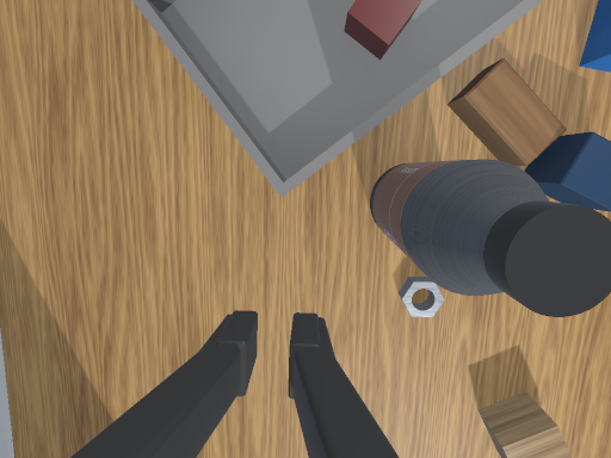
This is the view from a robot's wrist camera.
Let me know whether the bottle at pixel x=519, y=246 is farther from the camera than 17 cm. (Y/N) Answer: N
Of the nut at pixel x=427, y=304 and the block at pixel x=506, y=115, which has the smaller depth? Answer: the block
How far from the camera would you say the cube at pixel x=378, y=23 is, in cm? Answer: about 21 cm
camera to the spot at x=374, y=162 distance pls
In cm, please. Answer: about 26 cm
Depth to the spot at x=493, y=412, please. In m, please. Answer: about 0.28 m
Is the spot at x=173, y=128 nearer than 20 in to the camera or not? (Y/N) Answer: Y
